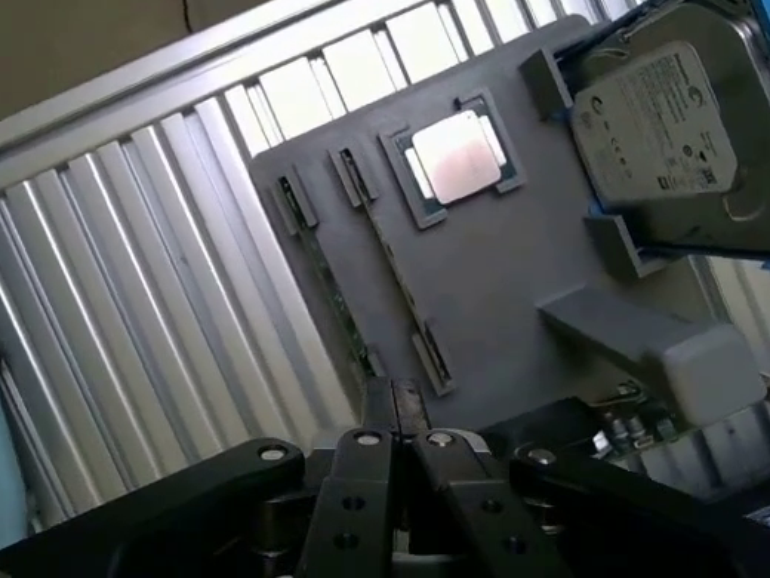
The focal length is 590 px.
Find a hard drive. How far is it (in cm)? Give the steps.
Pixel: (677, 134)
Opposite edges: (647, 10), (758, 254)
Size in the image = sqrt((758 - 647)^2 + (254 - 10)^2) = 268 px
Real size ≈ 10.2 cm
Depth = focal length * real size / size in the image = 590 * 10.2 / 268 = 22.5 cm
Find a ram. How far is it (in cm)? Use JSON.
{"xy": [332, 289], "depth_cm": 32.7}
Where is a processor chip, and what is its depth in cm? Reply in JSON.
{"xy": [461, 156], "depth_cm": 31.3}
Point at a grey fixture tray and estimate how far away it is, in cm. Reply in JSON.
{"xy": [507, 297], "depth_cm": 32.9}
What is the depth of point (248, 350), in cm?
34.0
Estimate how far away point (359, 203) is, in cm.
30.3
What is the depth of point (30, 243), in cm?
33.9
